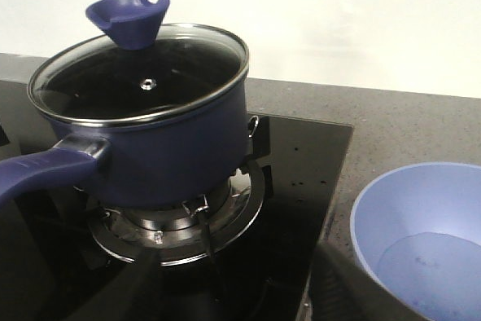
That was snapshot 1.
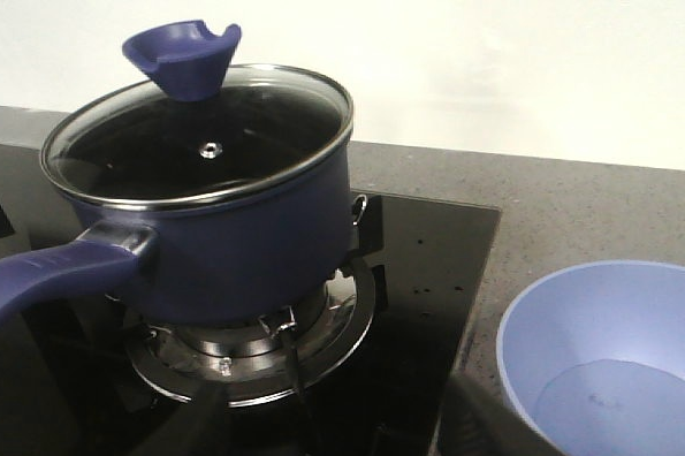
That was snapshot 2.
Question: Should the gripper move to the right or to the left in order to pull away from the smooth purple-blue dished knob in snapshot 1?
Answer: right

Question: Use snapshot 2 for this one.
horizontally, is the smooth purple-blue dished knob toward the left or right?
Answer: left

